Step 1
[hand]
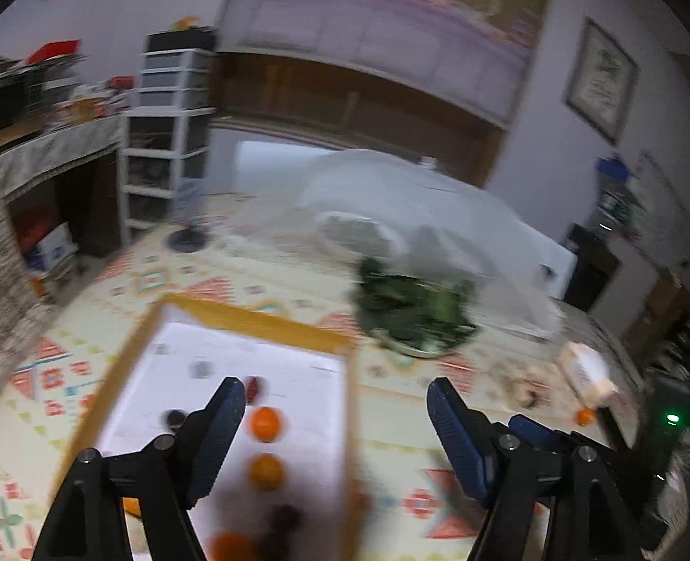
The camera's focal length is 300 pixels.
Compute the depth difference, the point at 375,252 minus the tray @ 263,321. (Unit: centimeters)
23.7 centimetres.
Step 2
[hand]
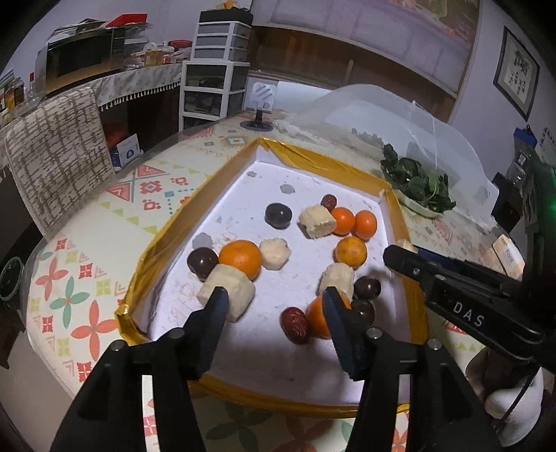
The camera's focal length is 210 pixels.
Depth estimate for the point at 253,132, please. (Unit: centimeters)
43.5 centimetres.
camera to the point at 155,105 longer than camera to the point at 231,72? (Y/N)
Y.
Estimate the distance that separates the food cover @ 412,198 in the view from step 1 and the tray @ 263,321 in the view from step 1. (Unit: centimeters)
40.8 centimetres.
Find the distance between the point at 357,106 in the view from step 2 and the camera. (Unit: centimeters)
46.6 centimetres.
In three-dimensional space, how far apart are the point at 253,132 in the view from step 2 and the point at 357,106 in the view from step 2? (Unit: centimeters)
29.7 centimetres.
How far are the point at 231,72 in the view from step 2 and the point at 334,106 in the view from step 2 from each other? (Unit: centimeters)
97.1 centimetres.
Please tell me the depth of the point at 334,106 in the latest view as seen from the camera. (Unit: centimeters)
45.8 centimetres.
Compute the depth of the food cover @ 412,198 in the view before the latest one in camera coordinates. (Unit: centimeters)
57.8 centimetres.
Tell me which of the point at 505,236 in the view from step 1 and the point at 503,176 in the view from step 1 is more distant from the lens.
The point at 503,176 in the view from step 1.
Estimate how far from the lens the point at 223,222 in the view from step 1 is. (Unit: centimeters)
53.5 centimetres.
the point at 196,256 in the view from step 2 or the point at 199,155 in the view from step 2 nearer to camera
The point at 196,256 in the view from step 2.
